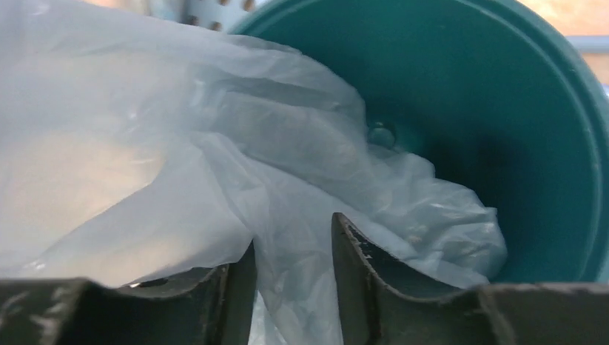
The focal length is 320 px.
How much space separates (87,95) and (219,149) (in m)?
0.08

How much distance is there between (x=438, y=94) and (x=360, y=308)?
0.23 meters

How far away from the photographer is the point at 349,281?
95mm

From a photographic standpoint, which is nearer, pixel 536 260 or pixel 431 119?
pixel 536 260

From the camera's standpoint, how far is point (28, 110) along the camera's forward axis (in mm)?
172

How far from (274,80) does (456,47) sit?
0.402ft

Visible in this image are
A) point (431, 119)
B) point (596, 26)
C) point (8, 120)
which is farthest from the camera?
point (596, 26)

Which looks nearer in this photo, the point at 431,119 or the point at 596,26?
the point at 431,119

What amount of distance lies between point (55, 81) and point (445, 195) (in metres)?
0.23

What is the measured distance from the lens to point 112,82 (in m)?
0.18

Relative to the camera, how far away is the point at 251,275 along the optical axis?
0.365ft

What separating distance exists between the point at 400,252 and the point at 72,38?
8.58 inches

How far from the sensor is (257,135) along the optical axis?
0.18 meters

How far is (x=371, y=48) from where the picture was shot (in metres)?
0.24

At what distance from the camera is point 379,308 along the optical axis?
58 millimetres

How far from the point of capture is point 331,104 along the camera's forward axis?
0.663ft

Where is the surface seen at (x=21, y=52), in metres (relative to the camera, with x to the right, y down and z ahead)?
(-0.154, -0.065, 0.173)

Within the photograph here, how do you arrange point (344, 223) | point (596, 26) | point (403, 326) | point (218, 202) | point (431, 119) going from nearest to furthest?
point (403, 326)
point (344, 223)
point (218, 202)
point (431, 119)
point (596, 26)

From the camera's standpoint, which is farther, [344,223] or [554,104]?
[554,104]

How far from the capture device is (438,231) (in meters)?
0.19

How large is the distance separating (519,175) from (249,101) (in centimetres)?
19.2

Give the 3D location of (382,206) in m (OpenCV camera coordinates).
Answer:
(0.046, 0.020, 0.187)

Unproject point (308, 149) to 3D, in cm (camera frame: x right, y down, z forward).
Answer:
(0.3, -1.3, 18.5)
